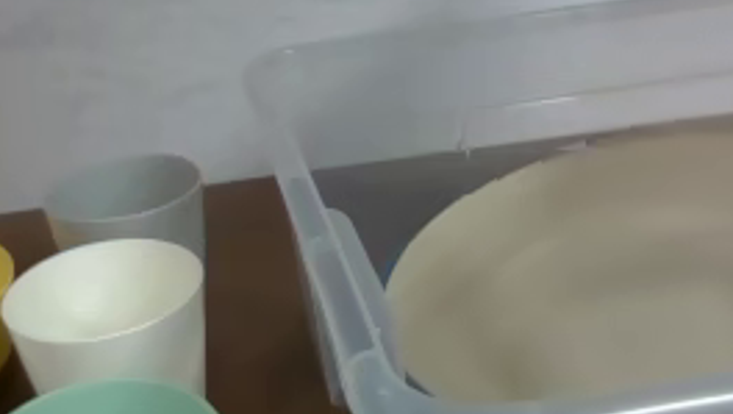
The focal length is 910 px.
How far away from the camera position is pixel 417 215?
443 millimetres

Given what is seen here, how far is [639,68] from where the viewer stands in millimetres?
438

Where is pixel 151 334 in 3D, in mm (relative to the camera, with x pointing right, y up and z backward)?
(-74, -44, -301)

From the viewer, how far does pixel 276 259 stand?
1.651ft

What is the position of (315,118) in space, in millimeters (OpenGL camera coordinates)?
(-24, 39, -407)

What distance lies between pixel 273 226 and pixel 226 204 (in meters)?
0.05

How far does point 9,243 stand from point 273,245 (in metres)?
0.17

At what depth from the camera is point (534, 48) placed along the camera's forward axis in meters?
0.42

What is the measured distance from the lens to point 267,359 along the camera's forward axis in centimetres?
41.6

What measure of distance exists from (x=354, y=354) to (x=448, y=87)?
0.811 ft

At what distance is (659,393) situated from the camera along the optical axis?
0.572ft

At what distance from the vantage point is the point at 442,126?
0.43 m

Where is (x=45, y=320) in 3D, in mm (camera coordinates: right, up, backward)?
(-126, -44, -338)

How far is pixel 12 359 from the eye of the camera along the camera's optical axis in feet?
1.39

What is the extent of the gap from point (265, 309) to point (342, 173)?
8.5cm

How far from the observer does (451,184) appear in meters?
0.44

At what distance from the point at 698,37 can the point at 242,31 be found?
0.27m

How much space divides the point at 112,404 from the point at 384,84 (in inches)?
7.89
